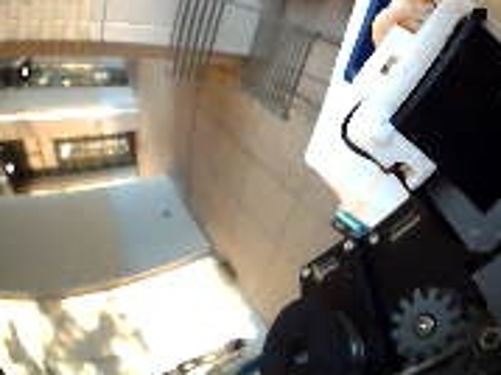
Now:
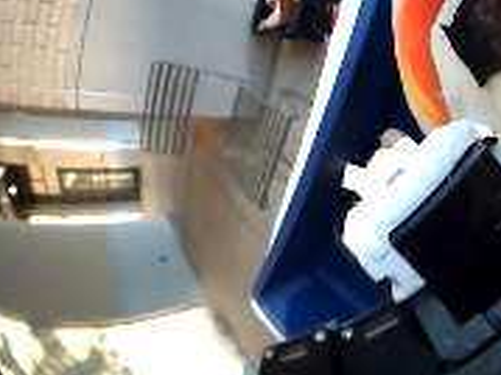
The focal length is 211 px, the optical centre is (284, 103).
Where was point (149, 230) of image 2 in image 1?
[150, 188]
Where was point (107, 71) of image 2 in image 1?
[135, 2]
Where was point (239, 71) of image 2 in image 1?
[258, 7]
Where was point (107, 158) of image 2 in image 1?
[104, 124]
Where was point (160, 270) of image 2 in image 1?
[164, 224]
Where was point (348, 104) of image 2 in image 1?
out of view
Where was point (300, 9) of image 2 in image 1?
out of view
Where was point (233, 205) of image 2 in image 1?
[241, 146]
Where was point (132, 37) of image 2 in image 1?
out of view
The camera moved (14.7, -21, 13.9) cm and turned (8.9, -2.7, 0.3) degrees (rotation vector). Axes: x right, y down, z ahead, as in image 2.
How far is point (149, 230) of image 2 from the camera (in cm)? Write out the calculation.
Match in image 1: (150, 188)
Lens distortion: too large to triangulate
Estimated depth ~ 315.4 cm
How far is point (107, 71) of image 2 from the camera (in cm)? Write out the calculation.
Match in image 1: (135, 2)
Lens distortion: too large to triangulate
Estimated depth ~ 84.5 cm
